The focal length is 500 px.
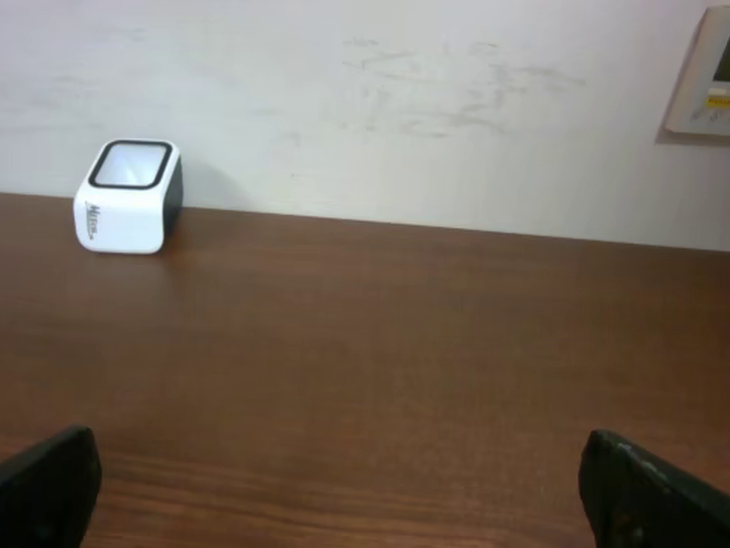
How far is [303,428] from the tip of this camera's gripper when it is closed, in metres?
0.243

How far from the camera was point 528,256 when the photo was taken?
591 mm

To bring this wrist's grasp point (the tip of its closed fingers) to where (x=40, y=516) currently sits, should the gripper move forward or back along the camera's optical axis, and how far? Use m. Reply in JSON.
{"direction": "back", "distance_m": 0.020}

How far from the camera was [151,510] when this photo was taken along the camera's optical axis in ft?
0.859

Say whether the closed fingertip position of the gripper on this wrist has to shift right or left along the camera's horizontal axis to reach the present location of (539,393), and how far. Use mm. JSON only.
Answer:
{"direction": "right", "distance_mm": 137}

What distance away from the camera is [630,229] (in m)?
0.641

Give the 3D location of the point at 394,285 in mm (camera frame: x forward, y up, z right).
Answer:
(504, -12, 29)

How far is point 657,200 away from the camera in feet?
2.036

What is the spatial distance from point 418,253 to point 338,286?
12.6 centimetres

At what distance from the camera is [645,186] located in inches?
24.13

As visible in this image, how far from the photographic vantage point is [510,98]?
56.3 centimetres

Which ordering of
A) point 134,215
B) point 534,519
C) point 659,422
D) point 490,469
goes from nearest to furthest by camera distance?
point 534,519 → point 490,469 → point 659,422 → point 134,215

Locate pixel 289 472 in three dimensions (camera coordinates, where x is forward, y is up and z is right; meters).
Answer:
(0.294, -0.119, -0.046)

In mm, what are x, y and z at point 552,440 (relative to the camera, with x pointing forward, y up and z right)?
(340, -113, 126)

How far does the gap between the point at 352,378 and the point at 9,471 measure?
31.1 cm

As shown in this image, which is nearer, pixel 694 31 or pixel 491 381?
pixel 491 381

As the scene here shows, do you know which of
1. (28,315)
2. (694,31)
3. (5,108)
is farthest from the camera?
(5,108)

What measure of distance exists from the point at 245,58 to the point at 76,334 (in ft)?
1.132

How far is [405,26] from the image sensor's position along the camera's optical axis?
1.727 feet

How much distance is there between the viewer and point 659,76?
0.549 m

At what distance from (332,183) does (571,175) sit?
0.950 feet

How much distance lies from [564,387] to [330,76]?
40.0 cm

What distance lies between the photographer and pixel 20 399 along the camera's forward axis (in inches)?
12.62

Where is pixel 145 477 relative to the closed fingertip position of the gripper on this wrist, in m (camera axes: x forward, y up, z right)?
(0.185, -0.084, -0.123)

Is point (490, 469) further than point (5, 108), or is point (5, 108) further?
point (5, 108)

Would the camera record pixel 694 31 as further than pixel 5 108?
No
